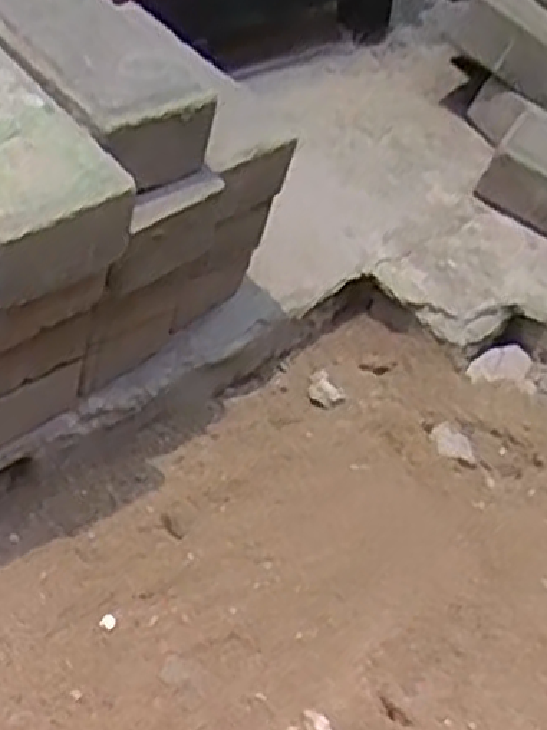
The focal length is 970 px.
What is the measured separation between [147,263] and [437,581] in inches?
13.45

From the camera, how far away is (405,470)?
0.87m

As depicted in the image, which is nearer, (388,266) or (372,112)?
(388,266)

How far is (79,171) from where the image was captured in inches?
23.71

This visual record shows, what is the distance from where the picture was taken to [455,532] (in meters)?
0.83

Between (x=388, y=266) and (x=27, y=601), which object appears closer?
(x=27, y=601)

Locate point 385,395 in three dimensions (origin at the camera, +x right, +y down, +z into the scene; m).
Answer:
(0.106, 0.032, 0.954)

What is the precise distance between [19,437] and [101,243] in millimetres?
208

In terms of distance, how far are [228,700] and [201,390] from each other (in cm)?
33.0

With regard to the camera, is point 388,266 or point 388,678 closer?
point 388,678

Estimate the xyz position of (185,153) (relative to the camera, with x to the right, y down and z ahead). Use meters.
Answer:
(-0.064, -0.148, 0.717)

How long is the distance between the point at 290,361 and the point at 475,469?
217 mm

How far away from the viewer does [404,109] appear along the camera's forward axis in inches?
47.48

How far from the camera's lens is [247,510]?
2.655 feet

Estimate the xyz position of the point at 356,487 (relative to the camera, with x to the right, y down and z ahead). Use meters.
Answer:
(0.072, 0.108, 0.854)

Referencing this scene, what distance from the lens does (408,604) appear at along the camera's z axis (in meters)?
0.77

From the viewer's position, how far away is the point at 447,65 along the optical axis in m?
1.27

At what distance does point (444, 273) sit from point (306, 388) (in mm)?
195

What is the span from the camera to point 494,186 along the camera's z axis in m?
1.09

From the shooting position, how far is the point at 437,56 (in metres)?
1.28

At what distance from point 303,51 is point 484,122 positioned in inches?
8.97

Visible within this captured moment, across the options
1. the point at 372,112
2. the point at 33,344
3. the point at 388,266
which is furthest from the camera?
the point at 372,112

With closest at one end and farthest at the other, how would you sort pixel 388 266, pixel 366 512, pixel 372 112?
pixel 366 512 → pixel 388 266 → pixel 372 112
